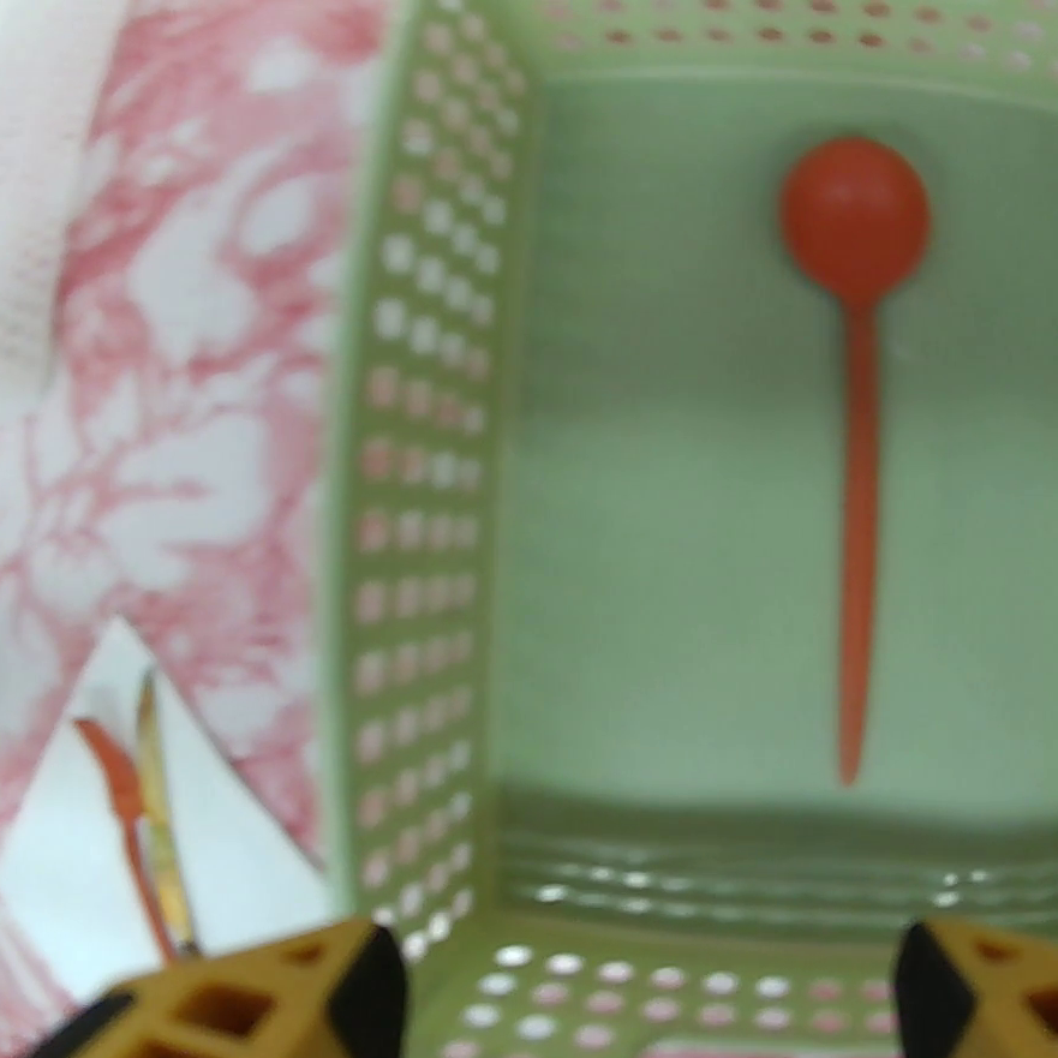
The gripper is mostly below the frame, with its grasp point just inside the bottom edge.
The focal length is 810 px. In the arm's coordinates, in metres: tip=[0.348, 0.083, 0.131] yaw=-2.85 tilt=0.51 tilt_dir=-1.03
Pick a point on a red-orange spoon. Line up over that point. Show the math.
Red-orange spoon: at (855, 202)
Where the gripper would land: (724, 764)
Gap right in the picture: about 0.039 m
Gap up in the picture: about 0.149 m
Picture right, in the arm's axes = (cos(yaw), sin(yaw)) = (cos(-2.85), sin(-2.85)) = (-0.958, -0.287)
Picture up, in the arm's axes = (-sin(yaw), cos(yaw)) = (0.287, -0.958)
Move = gap right * picture right + gap up * picture up = 0.039 * (-0.958, -0.287) + 0.149 * (0.287, -0.958) = (0.005, -0.154) m
Target = tip + move = (0.348, 0.083) + (0.005, -0.154) = (0.353, -0.071) m
Length of the move = sqrt(0.005^2 + (-0.154)^2) = 0.154 m
Lined up before the move (within 0.02 m)? 0.154 >= 0.02, so no
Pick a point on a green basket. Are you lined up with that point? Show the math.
Green basket: at (593, 813)
Where the gripper would land: (724, 764)
Gap right in the picture: about -0.037 m
Gap up in the picture: about -0.016 m
Picture right, in the arm's axes = (cos(yaw), sin(yaw)) = (cos(-2.85), sin(-2.85)) = (-0.958, -0.287)
Picture up, in the arm's axes = (-sin(yaw), cos(yaw)) = (0.287, -0.958)
Move = gap right * picture right + gap up * picture up = -0.037 * (-0.958, -0.287) + (-0.016) * (0.287, -0.958) = (0.031, 0.026) m
Target = tip + move = (0.348, 0.083) + (0.031, 0.026) = (0.379, 0.109) m
Length of the move = sqrt(0.031^2 + 0.026^2) = 0.040 m
Lined up (within 0.02 m)? 0.040 >= 0.02, so no
